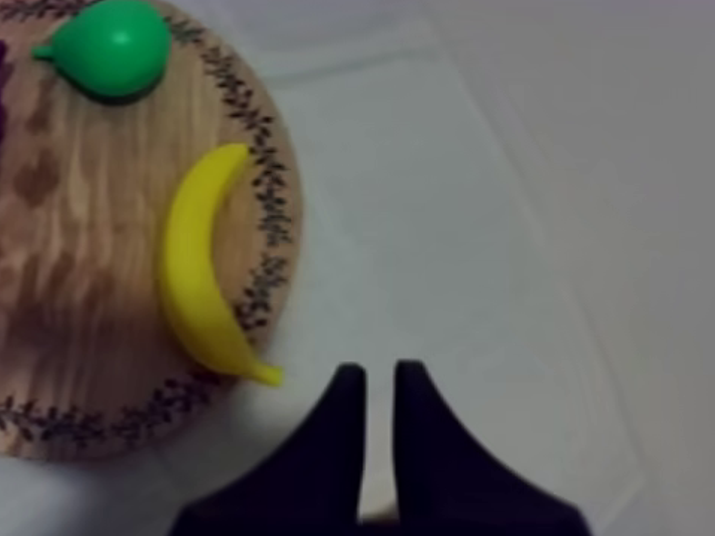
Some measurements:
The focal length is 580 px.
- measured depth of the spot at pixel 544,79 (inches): 17.2
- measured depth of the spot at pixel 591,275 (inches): 18.4
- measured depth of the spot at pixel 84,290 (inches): 11.7
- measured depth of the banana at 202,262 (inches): 11.7
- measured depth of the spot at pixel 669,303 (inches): 16.5
